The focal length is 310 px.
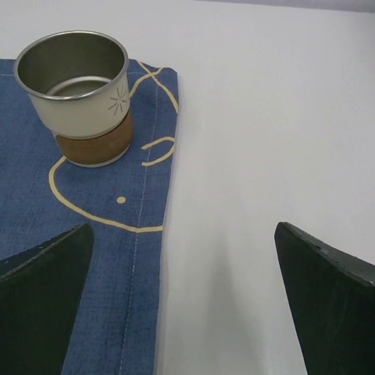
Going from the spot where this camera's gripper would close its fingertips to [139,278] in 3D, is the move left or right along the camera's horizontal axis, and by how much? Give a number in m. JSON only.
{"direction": "left", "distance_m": 0.032}

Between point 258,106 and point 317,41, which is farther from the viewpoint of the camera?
point 317,41

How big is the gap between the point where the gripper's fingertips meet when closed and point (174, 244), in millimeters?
84

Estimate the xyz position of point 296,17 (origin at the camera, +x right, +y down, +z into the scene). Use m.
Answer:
(0.153, -0.239, 0.426)

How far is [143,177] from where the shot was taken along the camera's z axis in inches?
10.28

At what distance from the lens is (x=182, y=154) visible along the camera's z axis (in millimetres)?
278

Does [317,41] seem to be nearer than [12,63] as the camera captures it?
No

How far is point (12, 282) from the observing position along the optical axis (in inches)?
3.27

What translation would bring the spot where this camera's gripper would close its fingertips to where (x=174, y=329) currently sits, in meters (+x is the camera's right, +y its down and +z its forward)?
(-0.007, 0.071, 0.048)

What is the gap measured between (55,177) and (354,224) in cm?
25.0

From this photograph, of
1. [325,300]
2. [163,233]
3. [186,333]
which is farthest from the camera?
[163,233]

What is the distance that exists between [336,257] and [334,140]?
227 mm

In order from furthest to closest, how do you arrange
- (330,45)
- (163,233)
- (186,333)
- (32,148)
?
1. (330,45)
2. (32,148)
3. (163,233)
4. (186,333)

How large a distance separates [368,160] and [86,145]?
0.26 meters

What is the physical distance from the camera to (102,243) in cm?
22.5

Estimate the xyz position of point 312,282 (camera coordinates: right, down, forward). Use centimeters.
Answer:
(4.4, 3.4, 10.8)

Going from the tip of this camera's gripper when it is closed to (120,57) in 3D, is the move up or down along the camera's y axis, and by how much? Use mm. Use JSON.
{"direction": "up", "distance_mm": 119}

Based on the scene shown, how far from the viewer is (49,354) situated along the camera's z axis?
0.10m

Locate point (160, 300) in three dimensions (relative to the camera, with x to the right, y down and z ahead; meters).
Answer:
(-0.018, 0.076, 0.206)

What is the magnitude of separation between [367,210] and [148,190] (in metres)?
0.18

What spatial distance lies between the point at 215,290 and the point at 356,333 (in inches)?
5.52

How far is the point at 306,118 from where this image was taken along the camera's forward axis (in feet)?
1.02

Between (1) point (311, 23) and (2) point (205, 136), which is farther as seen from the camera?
(1) point (311, 23)

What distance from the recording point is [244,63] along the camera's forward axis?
0.36 meters

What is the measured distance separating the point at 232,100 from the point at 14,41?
0.886ft

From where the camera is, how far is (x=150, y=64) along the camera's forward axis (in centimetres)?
34.9

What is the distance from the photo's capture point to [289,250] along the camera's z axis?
0.13 metres
